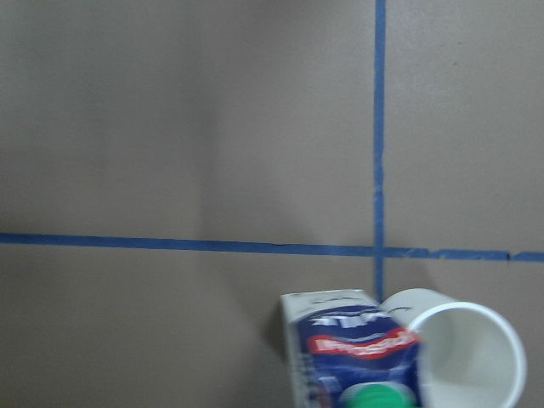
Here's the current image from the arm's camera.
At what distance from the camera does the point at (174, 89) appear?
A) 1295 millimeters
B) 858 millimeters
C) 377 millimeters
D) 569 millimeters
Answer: C
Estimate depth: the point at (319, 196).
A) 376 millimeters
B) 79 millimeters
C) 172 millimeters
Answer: A
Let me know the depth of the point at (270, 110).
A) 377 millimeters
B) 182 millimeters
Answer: A
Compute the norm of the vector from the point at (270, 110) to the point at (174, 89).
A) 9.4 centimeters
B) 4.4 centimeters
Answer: A
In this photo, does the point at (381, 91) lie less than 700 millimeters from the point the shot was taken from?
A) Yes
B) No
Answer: A
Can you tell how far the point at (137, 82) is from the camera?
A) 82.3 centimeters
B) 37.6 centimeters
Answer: B
